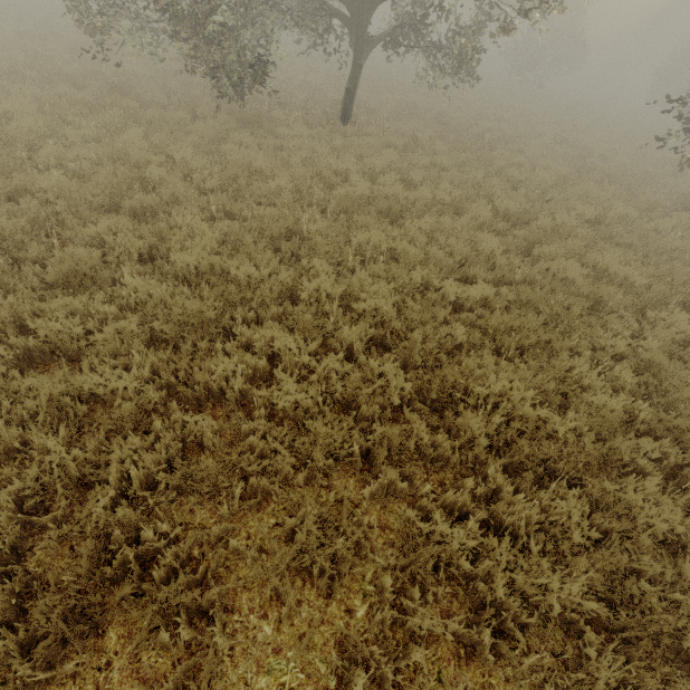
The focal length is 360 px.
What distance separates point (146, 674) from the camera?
239 cm

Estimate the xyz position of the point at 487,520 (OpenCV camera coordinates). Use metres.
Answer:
(1.40, 1.73, 3.51)

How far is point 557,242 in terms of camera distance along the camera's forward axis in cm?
766

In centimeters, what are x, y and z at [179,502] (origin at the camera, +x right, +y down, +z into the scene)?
(-152, 144, 323)

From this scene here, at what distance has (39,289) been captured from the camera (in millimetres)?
4733

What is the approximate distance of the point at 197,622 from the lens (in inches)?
104

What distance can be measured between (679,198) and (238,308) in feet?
49.0

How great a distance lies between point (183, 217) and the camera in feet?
20.0

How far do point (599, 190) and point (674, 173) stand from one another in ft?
23.2

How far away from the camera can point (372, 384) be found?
4159 millimetres

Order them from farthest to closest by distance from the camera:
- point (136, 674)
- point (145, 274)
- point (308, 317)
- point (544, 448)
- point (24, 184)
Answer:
point (24, 184)
point (145, 274)
point (308, 317)
point (544, 448)
point (136, 674)

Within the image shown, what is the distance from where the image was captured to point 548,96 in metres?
30.5

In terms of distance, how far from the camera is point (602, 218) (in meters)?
9.44

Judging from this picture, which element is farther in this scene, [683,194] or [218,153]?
[683,194]

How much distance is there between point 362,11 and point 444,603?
14.7 meters

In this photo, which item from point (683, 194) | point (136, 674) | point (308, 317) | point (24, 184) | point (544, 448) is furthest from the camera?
point (683, 194)

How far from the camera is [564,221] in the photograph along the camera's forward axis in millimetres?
8704

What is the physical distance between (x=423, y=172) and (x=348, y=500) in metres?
9.91

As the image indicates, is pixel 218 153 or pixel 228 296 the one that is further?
pixel 218 153

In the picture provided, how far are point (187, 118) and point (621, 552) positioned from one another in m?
13.6

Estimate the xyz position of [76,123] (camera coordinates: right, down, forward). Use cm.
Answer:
(-704, -580, 933)
